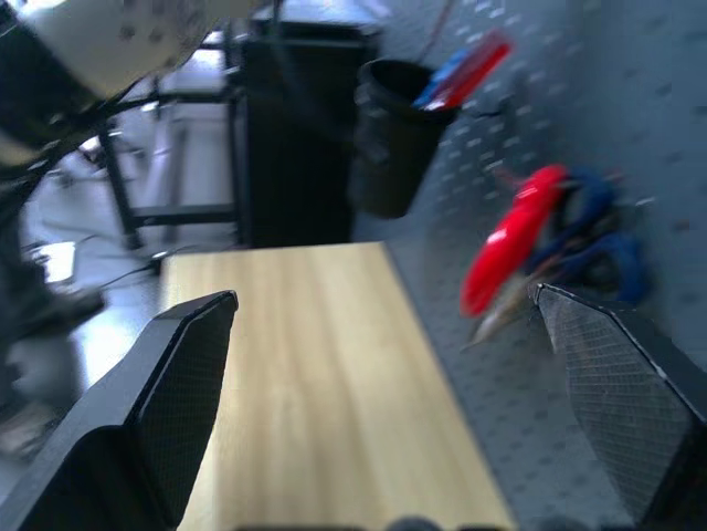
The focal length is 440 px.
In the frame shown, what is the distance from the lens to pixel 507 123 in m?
0.32

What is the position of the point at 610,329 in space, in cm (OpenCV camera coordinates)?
(4.7, 1.2, 7.8)

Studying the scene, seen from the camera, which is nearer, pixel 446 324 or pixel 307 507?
pixel 307 507

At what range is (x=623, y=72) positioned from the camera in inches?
8.95

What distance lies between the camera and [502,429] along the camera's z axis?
0.35m

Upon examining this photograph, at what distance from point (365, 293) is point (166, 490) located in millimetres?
478

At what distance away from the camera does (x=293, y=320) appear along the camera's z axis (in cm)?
49.7

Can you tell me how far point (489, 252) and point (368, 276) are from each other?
370mm

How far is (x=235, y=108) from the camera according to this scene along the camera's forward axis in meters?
0.74

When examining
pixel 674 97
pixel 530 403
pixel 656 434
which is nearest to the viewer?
pixel 656 434

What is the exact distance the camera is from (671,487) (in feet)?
0.21

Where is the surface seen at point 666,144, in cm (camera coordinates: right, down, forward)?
(15.5, -5.9, 20.9)

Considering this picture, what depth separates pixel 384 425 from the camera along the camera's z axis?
40.6cm

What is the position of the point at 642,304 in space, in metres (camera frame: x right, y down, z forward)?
(0.154, 0.021, 0.226)

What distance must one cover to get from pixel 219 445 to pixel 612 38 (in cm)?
40.4

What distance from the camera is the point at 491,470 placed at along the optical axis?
14.77 inches

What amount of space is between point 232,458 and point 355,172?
265 mm

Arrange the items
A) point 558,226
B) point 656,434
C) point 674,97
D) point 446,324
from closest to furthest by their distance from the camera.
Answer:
point 656,434 → point 674,97 → point 558,226 → point 446,324

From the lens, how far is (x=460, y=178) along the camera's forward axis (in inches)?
15.34

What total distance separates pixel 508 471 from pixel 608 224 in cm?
22.9

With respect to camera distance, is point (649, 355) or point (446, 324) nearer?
point (649, 355)

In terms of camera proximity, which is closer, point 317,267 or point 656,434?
point 656,434

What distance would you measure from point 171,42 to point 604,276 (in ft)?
0.78
